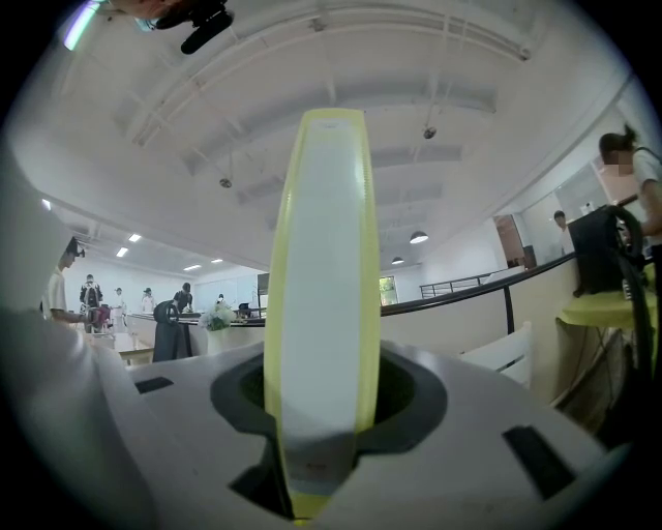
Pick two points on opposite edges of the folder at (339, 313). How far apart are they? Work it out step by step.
True size ≈ 4.5 cm
Edge pixels: (267, 313), (380, 313)
Size in the image = 380 − 267 = 113 px
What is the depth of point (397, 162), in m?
2.814
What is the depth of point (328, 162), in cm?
7.6
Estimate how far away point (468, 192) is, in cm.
269.2
